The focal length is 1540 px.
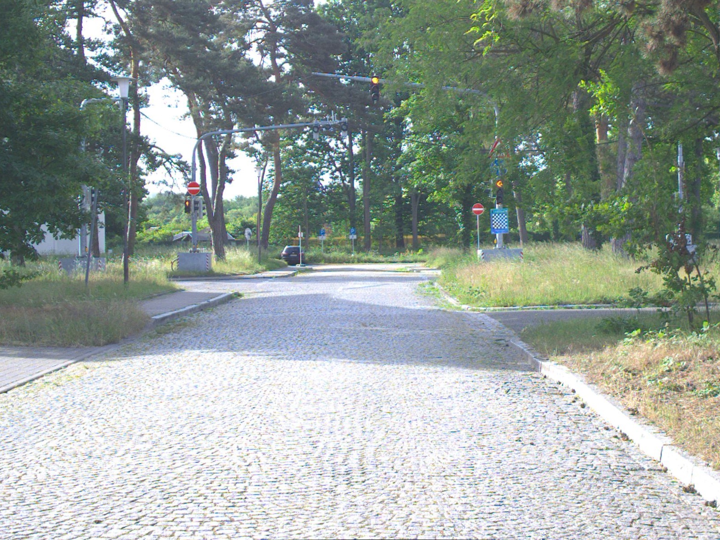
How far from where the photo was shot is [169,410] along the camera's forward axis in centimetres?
1443

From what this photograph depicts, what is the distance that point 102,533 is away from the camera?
8.19 m

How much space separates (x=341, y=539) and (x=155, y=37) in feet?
208

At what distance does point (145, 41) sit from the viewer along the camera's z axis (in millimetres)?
69179

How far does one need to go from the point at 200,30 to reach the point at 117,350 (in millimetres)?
51844

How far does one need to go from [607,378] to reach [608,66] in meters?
8.04

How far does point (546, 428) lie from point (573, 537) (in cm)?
475

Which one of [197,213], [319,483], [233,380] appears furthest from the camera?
[197,213]

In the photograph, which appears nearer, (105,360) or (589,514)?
(589,514)

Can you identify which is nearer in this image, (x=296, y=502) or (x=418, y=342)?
(x=296, y=502)

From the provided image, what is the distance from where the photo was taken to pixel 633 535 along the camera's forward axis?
26.5 ft

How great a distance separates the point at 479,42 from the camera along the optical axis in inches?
880

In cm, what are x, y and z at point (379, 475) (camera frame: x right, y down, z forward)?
(13, 133, 1004)

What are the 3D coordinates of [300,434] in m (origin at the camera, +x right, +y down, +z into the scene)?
(-0.47, 1.29, 12.21)

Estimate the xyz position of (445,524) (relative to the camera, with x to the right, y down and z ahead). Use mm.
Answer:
(468, 1377, 8416)

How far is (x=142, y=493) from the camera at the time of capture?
946 centimetres

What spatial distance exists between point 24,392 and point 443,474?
8.51 metres

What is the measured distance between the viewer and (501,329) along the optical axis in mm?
27695

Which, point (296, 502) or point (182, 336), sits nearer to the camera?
point (296, 502)

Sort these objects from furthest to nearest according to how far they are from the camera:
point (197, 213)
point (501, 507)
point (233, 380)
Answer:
1. point (197, 213)
2. point (233, 380)
3. point (501, 507)

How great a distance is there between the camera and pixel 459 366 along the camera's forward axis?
19.0 m

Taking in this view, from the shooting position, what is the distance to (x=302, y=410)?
557 inches

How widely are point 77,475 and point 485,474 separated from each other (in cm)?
272
